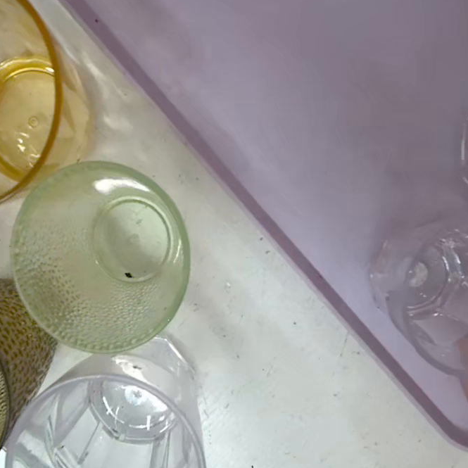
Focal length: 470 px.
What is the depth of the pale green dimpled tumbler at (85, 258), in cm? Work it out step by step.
Actual size ~ 7.2 cm
Edges: (13, 267), (188, 247)
Size in the image = sqrt((188 - 13)**2 + (267 - 247)**2) = 176 px
Depth = focal length * actual size / size in the image = 470 * 7.2 / 176 = 19.2 cm
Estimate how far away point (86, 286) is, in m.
0.196
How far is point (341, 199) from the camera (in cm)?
26.2
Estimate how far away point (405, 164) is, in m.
0.258
